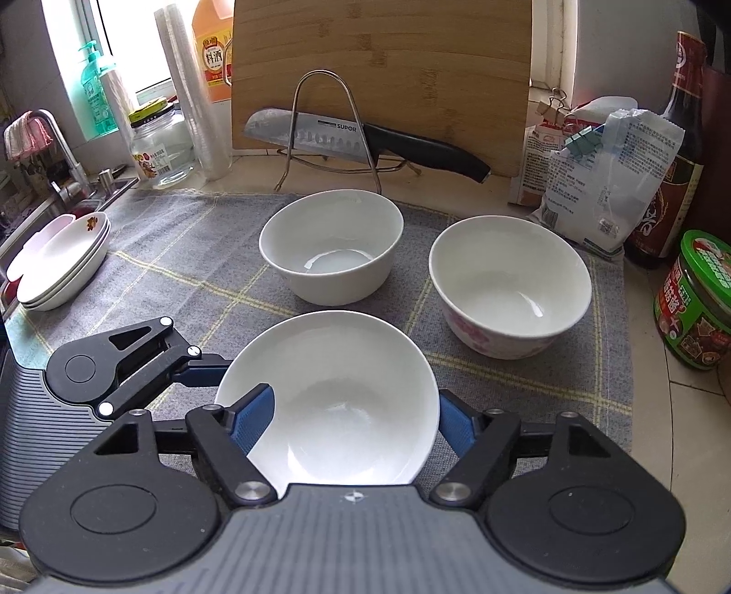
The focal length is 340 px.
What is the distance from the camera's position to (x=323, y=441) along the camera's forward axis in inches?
6.38

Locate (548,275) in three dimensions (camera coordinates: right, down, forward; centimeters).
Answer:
(14.5, -2.8, 22.1)

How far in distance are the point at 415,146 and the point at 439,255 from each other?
0.457 feet

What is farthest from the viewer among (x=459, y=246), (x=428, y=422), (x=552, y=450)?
(x=459, y=246)

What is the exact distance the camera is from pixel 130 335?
0.540 feet

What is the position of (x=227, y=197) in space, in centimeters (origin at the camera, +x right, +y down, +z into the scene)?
(-16.6, -15.3, 40.9)

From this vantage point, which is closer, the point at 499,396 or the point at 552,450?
the point at 552,450

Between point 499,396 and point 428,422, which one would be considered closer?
point 428,422

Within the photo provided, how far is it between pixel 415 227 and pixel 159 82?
0.79m

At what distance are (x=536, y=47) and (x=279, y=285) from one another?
0.46 m

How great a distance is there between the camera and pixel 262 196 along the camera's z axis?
402mm

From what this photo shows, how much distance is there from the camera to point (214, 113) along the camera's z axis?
41.4 centimetres

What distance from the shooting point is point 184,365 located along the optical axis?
0.554 feet

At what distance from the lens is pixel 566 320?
0.594ft

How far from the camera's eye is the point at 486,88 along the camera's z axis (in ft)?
0.82

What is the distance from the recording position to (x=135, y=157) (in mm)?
453

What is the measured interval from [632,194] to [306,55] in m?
0.36

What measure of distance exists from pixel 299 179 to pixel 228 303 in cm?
21.8

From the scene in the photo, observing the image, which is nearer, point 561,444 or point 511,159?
point 561,444

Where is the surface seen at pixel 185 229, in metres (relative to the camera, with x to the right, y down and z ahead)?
(-0.213, -0.106, 0.386)

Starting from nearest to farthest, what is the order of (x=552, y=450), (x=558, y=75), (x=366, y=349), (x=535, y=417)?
(x=552, y=450) → (x=366, y=349) → (x=535, y=417) → (x=558, y=75)

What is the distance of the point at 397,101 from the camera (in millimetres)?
291

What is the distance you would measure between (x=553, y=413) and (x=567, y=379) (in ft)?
0.10
